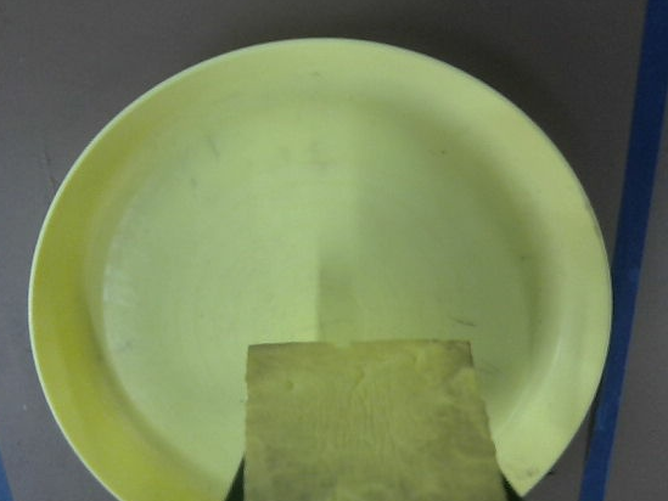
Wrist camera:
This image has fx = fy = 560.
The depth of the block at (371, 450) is 124 millimeters.
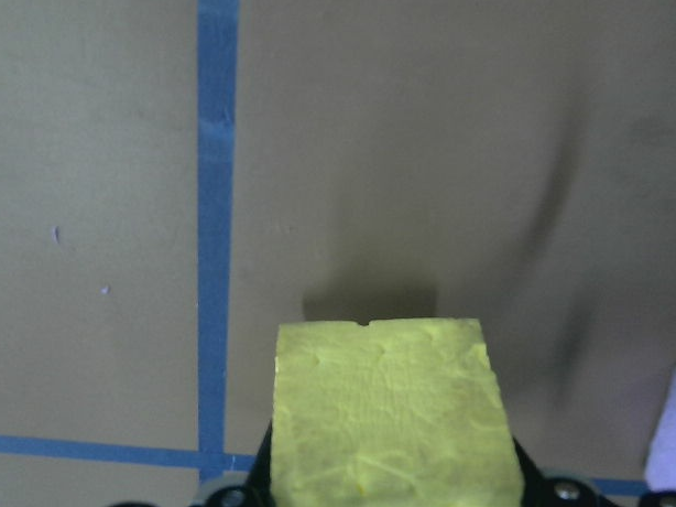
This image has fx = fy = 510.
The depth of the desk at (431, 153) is 146 millimeters.
